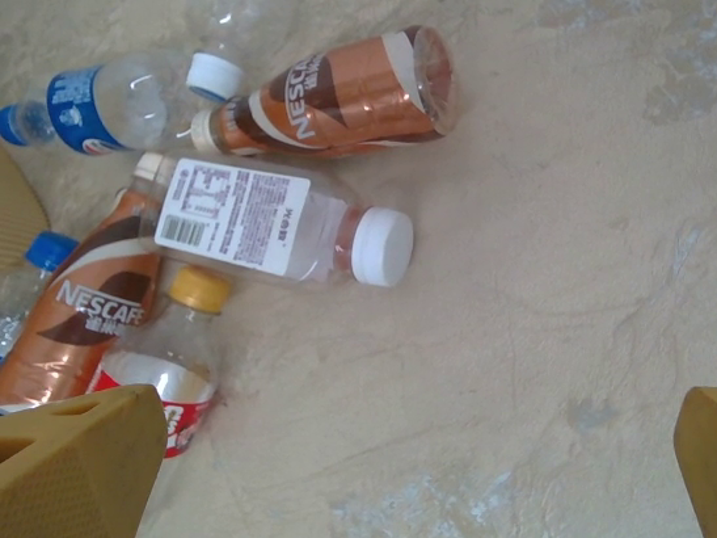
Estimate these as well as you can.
Q: Is it a mistake to think the yellow cap at <197, 288> is larger in real life than the brown-orange bottle at <374, 93>?
A: yes
Q: In a mirror-image copy of the picture, is the yellow cap at <197, 288> farther left than the brown-orange bottle at <374, 93>?
A: no
Q: If the brown-orange bottle at <374, 93> were nudged slightly to the right in the image, would the gap between it and the yellow cap at <197, 288> in the photo shrink?
A: no
Q: Suppose the robot's fingers can barely span the yellow cap at <197, 288>. Would they span the brown-orange bottle at <374, 93>?
A: no
